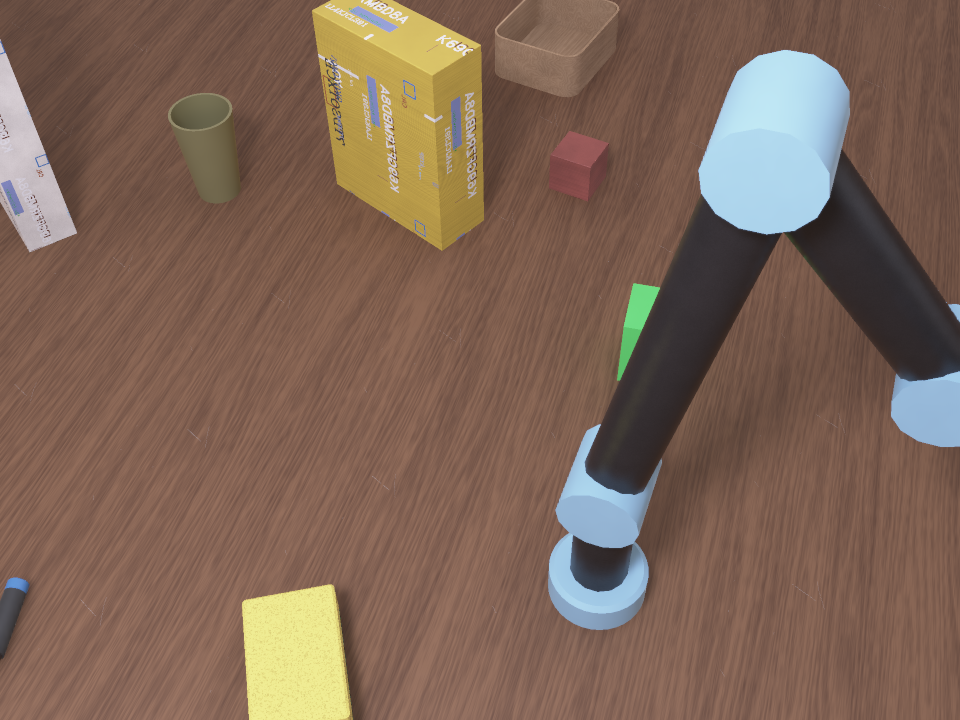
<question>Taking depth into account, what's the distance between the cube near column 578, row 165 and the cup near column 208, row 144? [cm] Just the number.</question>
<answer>39.3</answer>
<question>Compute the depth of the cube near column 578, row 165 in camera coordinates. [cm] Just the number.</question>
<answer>116.9</answer>
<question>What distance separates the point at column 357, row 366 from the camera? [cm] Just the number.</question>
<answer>104.5</answer>
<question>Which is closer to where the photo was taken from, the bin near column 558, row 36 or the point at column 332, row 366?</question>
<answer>point at column 332, row 366</answer>
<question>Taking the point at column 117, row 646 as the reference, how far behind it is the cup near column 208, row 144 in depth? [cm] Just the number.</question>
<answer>28.1</answer>
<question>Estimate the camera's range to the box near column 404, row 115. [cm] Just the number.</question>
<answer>105.3</answer>
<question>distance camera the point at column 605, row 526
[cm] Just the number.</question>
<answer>75.3</answer>
